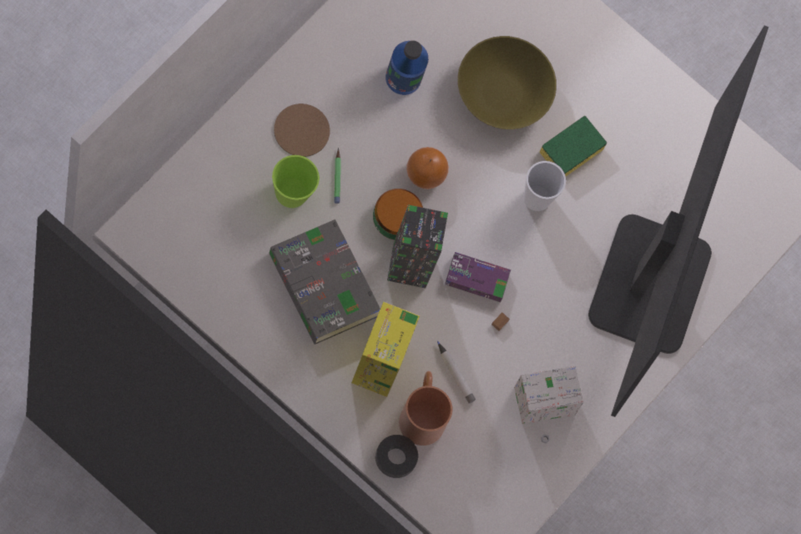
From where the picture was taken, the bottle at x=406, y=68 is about 547 centimeters away.
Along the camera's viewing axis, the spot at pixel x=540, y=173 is 550 centimeters out.
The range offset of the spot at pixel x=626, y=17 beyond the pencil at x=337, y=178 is 107 centimeters.
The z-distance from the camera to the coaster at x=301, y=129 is 552 centimeters.
